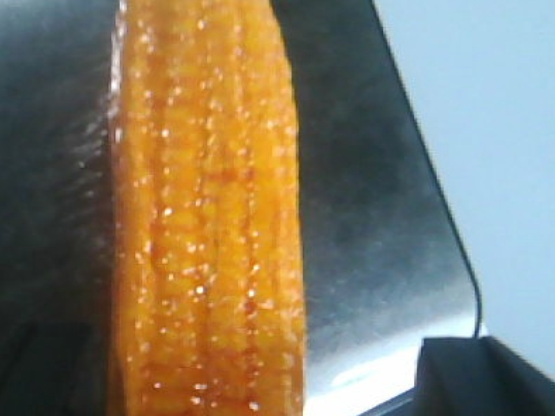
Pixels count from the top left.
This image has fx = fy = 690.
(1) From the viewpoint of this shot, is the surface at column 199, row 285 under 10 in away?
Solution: yes
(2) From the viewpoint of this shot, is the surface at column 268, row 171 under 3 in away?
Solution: no
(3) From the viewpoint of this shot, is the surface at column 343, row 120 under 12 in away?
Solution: yes
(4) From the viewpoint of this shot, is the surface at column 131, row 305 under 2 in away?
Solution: no
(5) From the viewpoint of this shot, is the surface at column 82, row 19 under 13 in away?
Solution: yes
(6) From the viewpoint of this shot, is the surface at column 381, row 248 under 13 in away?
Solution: yes
